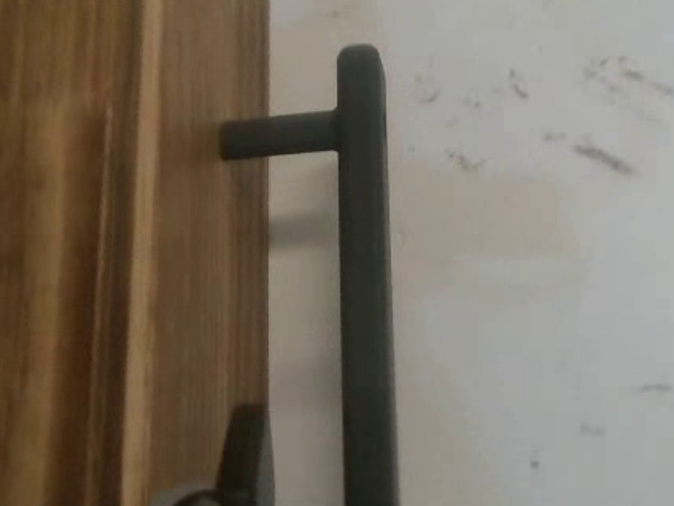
distance from camera to the handle at pixel (367, 307)? (Unit: centimetres) Tell me briefly. -> Roughly 31.5 cm from the viewpoint.
What's the distance from my viewpoint to the point at (558, 231)? (Unit: centimetres) Answer in a sentence. -> It's roughly 35.5 cm from the lens.
How far into the scene is the point at (471, 350), counting from the camera? (Unit: centimetres) Tell me briefly. -> 34.9 cm.
